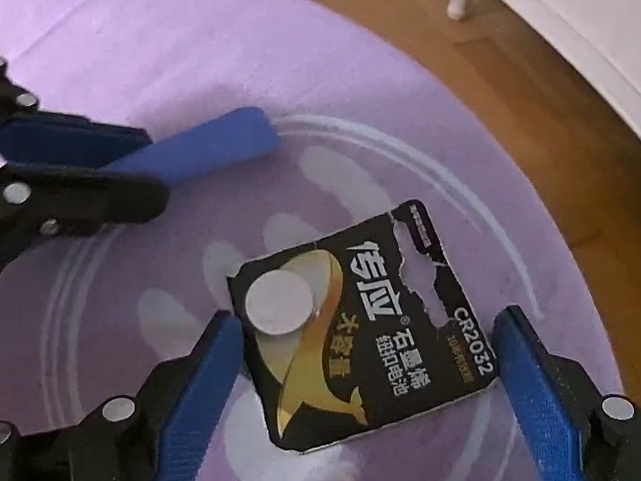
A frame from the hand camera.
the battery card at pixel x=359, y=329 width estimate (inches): 2.5
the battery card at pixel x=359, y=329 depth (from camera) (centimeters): 12.0
